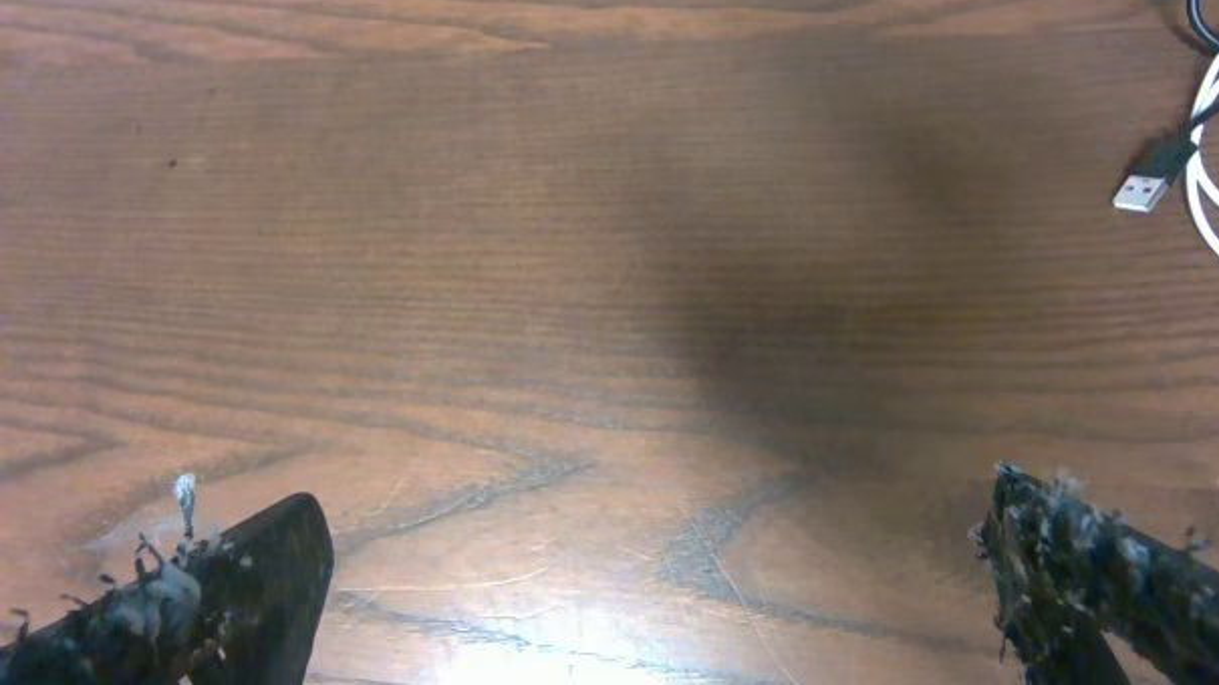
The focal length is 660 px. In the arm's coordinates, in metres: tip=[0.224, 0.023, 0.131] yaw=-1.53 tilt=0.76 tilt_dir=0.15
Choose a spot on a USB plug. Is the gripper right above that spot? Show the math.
USB plug: at (1153, 174)
Going straight down, the gripper lands at: (679, 550)
Error right in the image ≈ 0.181 m
Error up in the image ≈ 0.136 m
Image right, in the arm's axes = (cos(yaw), sin(yaw)) = (cos(-1.53), sin(-1.53)) = (0.041, -0.999)
Image up, in the arm's axes = (-sin(yaw), cos(yaw)) = (0.999, 0.041)
Move = error right * image right + error up * image up = 0.181 * (0.041, -0.999) + 0.136 * (0.999, 0.041) = (0.143, -0.175) m
Goal = tip + move = (0.224, 0.023) + (0.143, -0.175) = (0.367, -0.152) m
Length of the move = sqrt(0.143^2 + (-0.175)^2) = 0.226 m
Lined up (within 0.02 m)? 0.226 >= 0.02, so no
